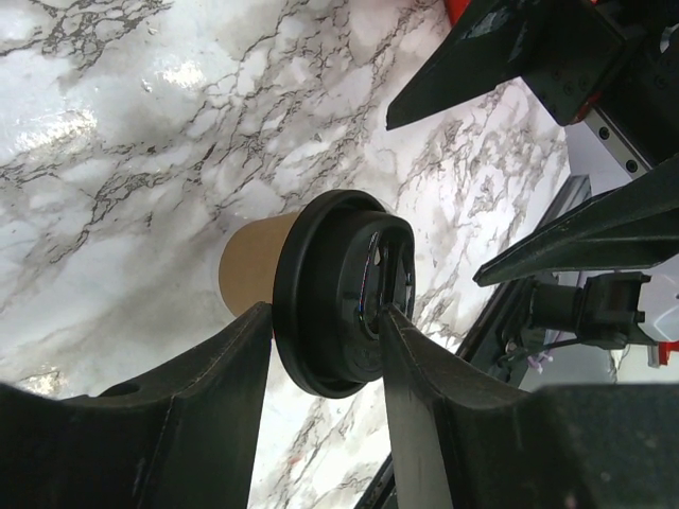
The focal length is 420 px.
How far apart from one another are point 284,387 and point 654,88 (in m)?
0.261

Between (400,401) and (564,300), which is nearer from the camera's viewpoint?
(400,401)

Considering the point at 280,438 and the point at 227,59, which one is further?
the point at 280,438

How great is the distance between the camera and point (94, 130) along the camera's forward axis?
0.197 metres

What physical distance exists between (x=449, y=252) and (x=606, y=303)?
216mm

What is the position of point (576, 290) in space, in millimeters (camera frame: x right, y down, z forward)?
(305, 40, 537)

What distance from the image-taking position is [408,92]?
192 mm

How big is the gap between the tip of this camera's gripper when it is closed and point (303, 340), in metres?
0.013

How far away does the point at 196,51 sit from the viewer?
0.754 ft

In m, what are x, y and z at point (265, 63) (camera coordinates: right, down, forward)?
(-0.049, -0.124, 0.262)

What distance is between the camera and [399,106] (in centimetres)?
19.7

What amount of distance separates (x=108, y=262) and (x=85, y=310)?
0.99 inches

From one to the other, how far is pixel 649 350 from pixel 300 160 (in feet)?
4.988

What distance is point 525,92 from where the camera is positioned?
0.545 m

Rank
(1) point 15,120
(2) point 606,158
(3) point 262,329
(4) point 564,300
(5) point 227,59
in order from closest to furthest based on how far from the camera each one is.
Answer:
(3) point 262,329 → (1) point 15,120 → (5) point 227,59 → (4) point 564,300 → (2) point 606,158

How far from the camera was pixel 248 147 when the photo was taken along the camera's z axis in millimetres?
257

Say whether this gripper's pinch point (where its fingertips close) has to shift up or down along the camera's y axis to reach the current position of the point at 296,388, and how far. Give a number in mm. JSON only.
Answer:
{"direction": "down", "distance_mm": 73}

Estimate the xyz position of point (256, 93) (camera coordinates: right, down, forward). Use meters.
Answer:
(-0.054, -0.103, 0.258)

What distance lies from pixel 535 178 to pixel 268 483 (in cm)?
51.6

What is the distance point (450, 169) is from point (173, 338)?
313mm

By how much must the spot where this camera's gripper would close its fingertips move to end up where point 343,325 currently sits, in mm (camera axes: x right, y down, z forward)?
(7, 4, -3)

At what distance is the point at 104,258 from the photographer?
7.99 inches

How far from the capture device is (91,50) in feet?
0.636

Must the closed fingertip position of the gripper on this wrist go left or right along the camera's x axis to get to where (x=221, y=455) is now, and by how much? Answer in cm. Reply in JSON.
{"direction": "left", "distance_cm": 1.8}

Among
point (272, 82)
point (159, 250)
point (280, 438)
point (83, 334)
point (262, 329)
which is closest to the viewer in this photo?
point (262, 329)

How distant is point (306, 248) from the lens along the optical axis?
150 mm
